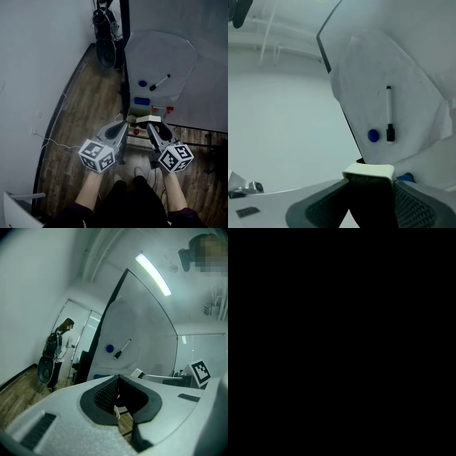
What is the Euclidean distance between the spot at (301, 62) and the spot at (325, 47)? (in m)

2.318 meters

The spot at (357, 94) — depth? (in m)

0.267 meters

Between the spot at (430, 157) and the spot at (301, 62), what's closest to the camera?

The spot at (430, 157)

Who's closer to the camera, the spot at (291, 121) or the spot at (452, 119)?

The spot at (452, 119)

